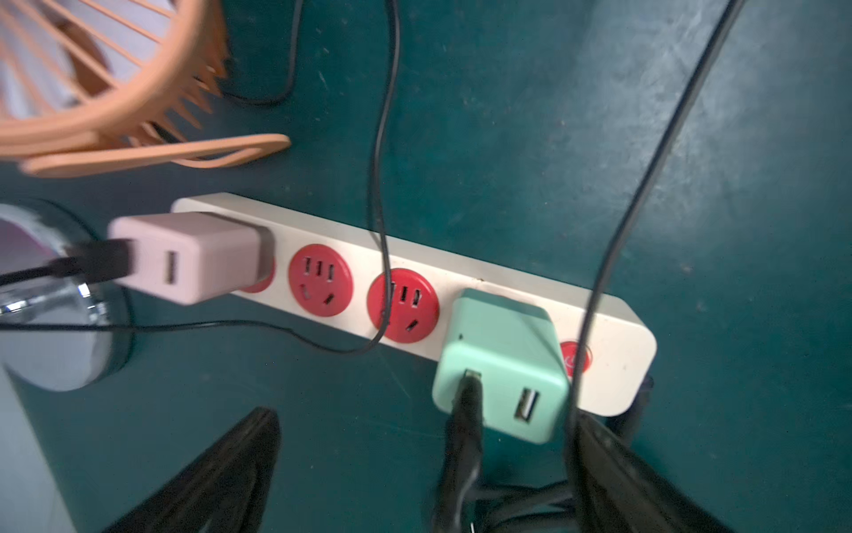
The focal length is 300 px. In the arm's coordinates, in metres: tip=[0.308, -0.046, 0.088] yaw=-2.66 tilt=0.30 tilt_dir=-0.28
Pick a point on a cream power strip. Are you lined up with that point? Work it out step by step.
Cream power strip: pixel (489, 279)
Spot straight below the gripper: (428, 405)
Offset right in the image ~ 0.019 m
Offset up in the image ~ 0.030 m
Image right, in the arm's axes = (cos(yaw), sin(yaw)) = (cos(-2.66), sin(-2.66)) = (-0.886, -0.463)
Image up, in the arm's axes = (-sin(yaw), cos(yaw)) = (0.463, -0.886)
Move = offset right * image right + offset up * image up = 0.019 * (-0.886, -0.463) + 0.030 * (0.463, -0.886) = (-0.003, -0.035) m
Target = tip + move = (0.308, -0.046) + (-0.003, -0.035) = (0.305, -0.081) m
Length of the move = sqrt((-0.003)**2 + (-0.035)**2) = 0.035 m
Lined up (within 0.02 m)? 0.035 >= 0.02, so no
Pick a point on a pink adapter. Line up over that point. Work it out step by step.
Pink adapter: pixel (194, 256)
Spot straight below the gripper: (428, 405)
Offset right in the image ~ -0.089 m
Offset up in the image ~ 0.046 m
Image right, in the arm's axes = (cos(yaw), sin(yaw)) = (cos(-2.66), sin(-2.66)) = (-0.886, -0.463)
Image up, in the arm's axes = (-sin(yaw), cos(yaw)) = (0.463, -0.886)
Move = offset right * image right + offset up * image up = -0.089 * (-0.886, -0.463) + 0.046 * (0.463, -0.886) = (0.100, 0.000) m
Target = tip + move = (0.308, -0.046) + (0.100, 0.000) = (0.408, -0.046) m
Length of the move = sqrt(0.100**2 + 0.000**2) = 0.100 m
Lined up to begin with (within 0.02 m)? 0.100 >= 0.02, so no
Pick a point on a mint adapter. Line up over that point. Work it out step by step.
Mint adapter: pixel (503, 360)
Spot straight below the gripper: (428, 405)
Offset right in the image ~ 0.024 m
Offset up in the image ~ 0.019 m
Image right, in the arm's axes = (cos(yaw), sin(yaw)) = (cos(-2.66), sin(-2.66)) = (-0.886, -0.463)
Image up, in the arm's axes = (-sin(yaw), cos(yaw)) = (0.463, -0.886)
Move = offset right * image right + offset up * image up = 0.024 * (-0.886, -0.463) + 0.019 * (0.463, -0.886) = (-0.012, -0.028) m
Target = tip + move = (0.308, -0.046) + (-0.012, -0.028) = (0.296, -0.074) m
Length of the move = sqrt((-0.012)**2 + (-0.028)**2) = 0.030 m
Lined up to begin with (within 0.02 m)? 0.030 >= 0.02, so no
